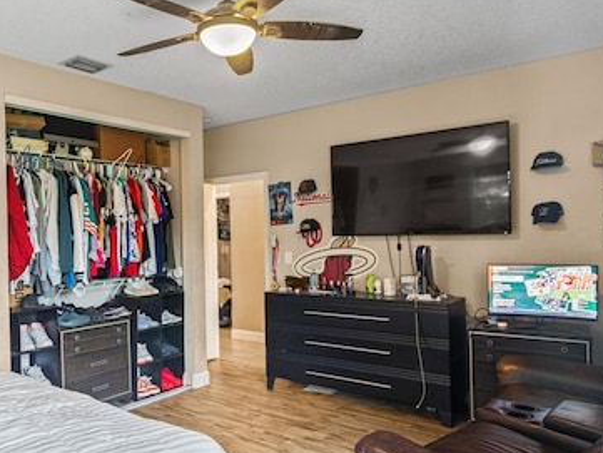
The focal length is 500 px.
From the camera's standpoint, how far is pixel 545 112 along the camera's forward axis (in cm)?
396

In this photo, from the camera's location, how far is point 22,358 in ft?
10.4

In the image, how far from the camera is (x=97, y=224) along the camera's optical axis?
11.8 ft

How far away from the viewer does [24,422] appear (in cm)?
181

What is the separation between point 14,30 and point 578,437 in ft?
11.3

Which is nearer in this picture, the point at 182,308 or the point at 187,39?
the point at 187,39

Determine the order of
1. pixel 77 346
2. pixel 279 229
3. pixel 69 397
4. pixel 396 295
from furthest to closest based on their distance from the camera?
pixel 279 229, pixel 396 295, pixel 77 346, pixel 69 397

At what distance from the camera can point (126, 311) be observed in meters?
3.81

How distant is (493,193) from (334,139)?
1.44 meters

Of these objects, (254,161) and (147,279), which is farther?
(254,161)

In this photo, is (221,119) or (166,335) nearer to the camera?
(166,335)

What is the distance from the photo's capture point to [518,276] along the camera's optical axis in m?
3.83

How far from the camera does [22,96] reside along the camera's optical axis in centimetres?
311

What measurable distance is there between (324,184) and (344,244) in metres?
0.60

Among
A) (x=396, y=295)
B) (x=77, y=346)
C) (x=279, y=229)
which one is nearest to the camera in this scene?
(x=77, y=346)

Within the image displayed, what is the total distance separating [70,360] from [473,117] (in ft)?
11.7

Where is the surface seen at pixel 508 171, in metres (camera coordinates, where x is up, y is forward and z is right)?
(0.40, 4.00, 1.46)

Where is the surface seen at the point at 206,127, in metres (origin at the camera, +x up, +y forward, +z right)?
(1.11, 5.58, -1.09)

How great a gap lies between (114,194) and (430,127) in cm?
261

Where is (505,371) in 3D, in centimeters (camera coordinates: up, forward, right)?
(-80, 300, 108)

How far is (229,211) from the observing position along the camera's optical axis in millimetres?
7012

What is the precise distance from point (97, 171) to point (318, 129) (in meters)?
2.12

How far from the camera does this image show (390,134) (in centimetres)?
453
